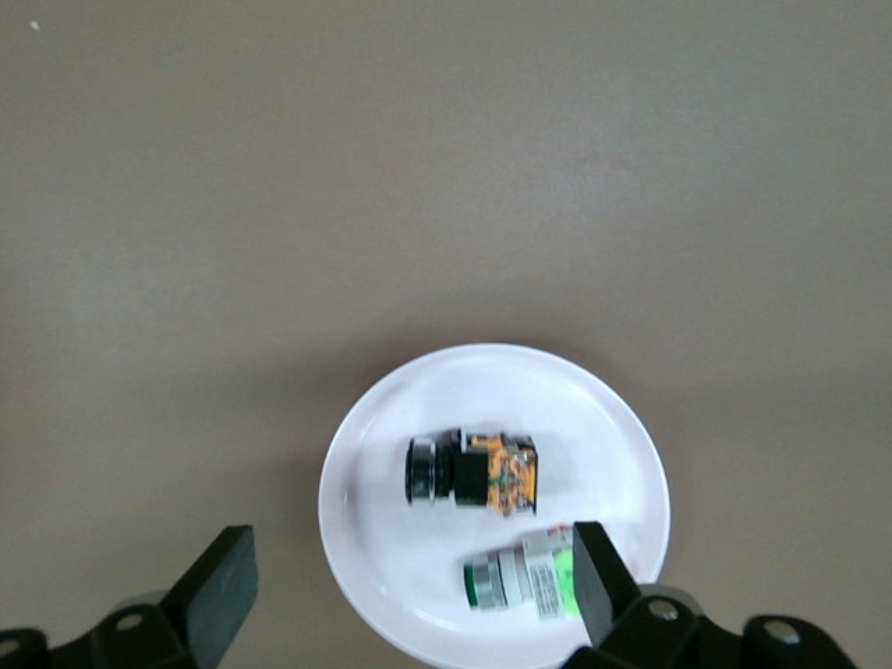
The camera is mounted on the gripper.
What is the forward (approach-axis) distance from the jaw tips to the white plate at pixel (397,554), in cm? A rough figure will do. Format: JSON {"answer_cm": 13}
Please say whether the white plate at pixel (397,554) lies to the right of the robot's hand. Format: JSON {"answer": false}
